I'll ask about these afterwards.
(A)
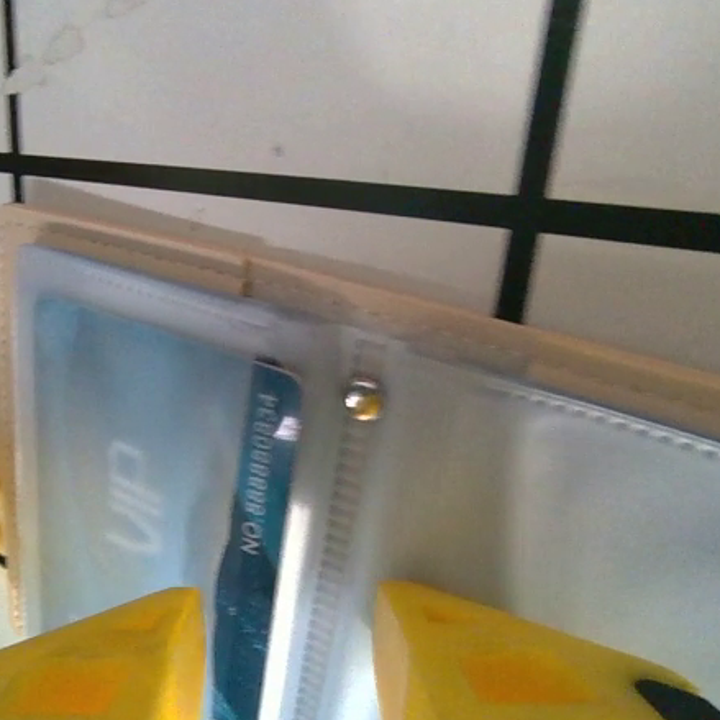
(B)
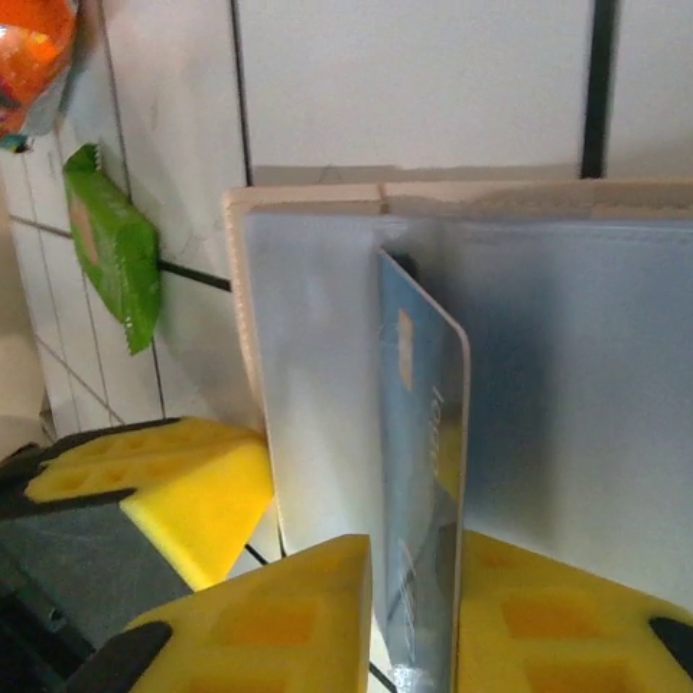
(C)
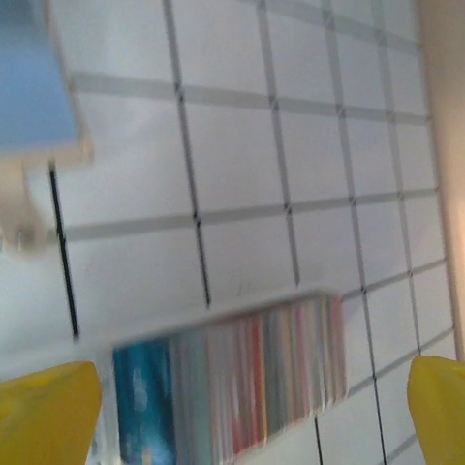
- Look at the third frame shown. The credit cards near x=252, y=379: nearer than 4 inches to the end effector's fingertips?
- No.
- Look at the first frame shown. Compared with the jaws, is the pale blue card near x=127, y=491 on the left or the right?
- Left.
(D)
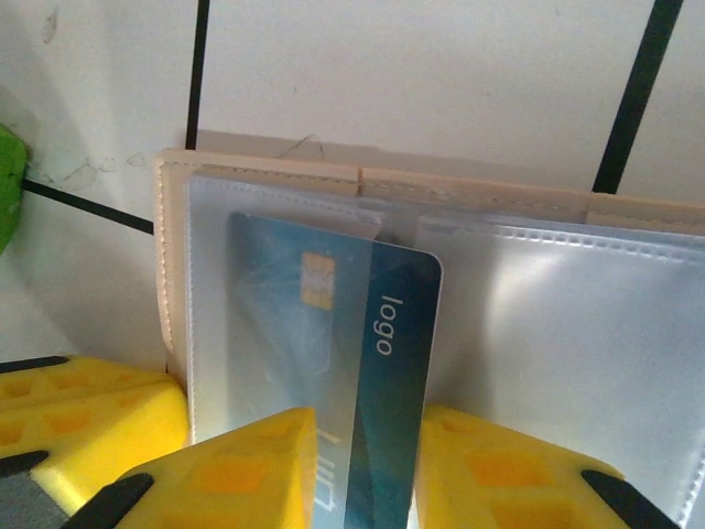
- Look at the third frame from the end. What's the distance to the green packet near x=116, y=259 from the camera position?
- 8.0 inches.
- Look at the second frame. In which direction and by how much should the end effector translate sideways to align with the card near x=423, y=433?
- Right by 0.1 inches.
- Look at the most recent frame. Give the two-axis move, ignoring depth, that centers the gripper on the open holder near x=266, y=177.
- Left by 0.9 inches, up by 1.8 inches.
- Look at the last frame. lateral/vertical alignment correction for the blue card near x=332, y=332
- Left by 0.3 inches, up by 0.7 inches.
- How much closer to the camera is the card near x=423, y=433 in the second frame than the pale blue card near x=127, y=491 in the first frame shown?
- 1.6 inches.
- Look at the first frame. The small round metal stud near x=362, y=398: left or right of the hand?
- Right.
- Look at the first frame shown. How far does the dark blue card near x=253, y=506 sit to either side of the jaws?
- Left by 0.2 inches.
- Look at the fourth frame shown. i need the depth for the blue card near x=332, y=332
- 3.6 inches.
